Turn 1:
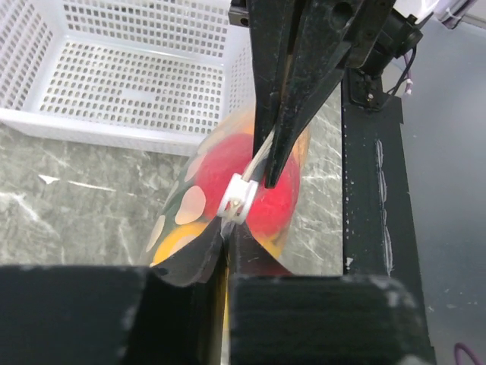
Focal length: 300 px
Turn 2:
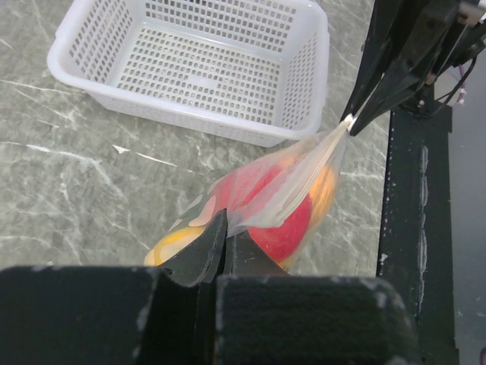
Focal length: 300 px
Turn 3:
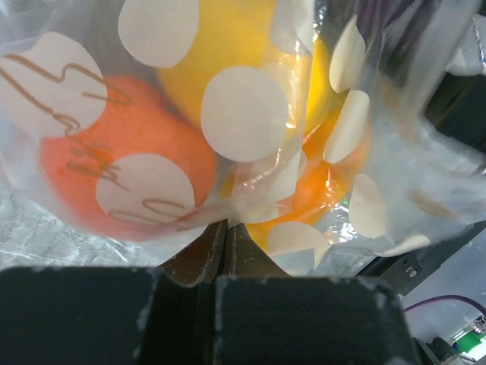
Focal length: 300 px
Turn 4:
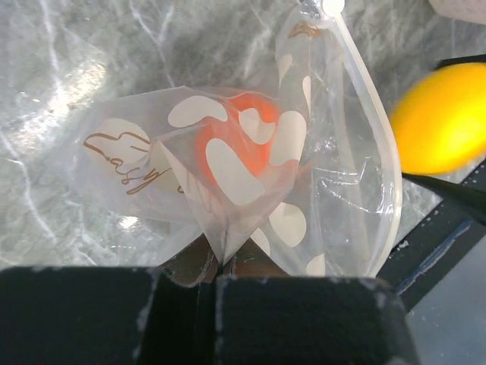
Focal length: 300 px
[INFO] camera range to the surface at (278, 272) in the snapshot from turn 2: 78 mm
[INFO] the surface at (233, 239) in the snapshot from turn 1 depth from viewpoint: 107 mm
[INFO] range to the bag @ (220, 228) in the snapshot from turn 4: 118 mm
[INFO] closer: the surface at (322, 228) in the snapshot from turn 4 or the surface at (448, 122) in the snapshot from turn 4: the surface at (448, 122) in the snapshot from turn 4
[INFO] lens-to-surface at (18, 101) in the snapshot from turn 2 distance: 435 mm
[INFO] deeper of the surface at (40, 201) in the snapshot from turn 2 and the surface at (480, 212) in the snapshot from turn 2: the surface at (480, 212) in the snapshot from turn 2
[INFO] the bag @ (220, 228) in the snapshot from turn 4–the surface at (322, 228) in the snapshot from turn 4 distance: 247 mm
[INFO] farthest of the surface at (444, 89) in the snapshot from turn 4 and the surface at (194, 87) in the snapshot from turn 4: the surface at (194, 87) in the snapshot from turn 4
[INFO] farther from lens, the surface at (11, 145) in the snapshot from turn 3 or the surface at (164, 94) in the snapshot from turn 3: the surface at (11, 145) in the snapshot from turn 3
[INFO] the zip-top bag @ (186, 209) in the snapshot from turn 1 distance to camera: 206 mm
